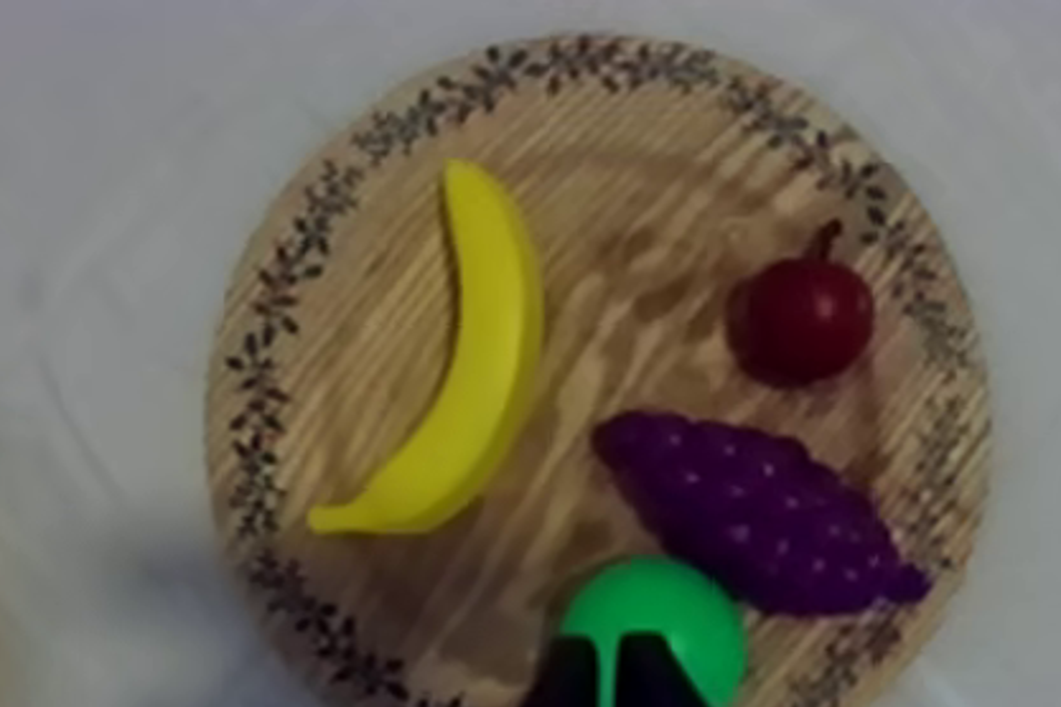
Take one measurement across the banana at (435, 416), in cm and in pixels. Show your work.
Real size: about 14.1 cm
Opposite edges: (390, 533), (518, 206)
Size in pixels = sqrt((518 - 390)^2 + (533 - 206)^2) = 351 px
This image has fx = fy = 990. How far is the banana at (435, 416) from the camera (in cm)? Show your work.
Depth = focal length * real size / size in pixels = 990 * 14.1 / 351 = 39.8 cm
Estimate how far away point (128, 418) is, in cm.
40.3
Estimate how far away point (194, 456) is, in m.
0.404
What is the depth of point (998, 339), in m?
0.417
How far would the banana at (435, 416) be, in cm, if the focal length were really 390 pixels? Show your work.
Depth = focal length * real size / size in pixels = 390 * 14.1 / 351 = 15.7 cm
